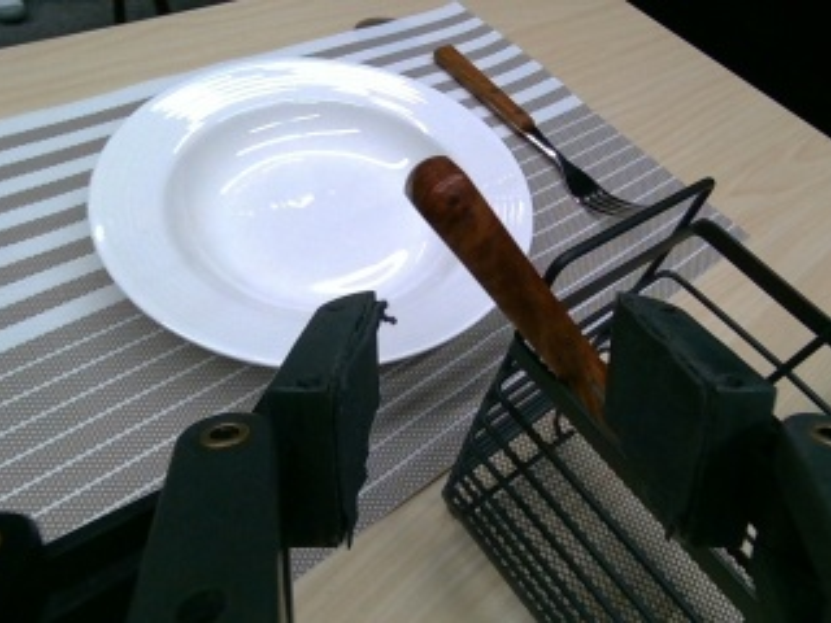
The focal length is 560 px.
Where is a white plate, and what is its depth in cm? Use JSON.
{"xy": [255, 221], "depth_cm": 28.9}
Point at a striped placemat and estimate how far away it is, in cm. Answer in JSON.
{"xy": [53, 388], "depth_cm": 23.2}
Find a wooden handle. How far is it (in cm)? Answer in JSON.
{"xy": [450, 203], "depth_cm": 9.5}
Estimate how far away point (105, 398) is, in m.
0.23
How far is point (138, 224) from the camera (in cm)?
24.9
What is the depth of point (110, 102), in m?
0.33
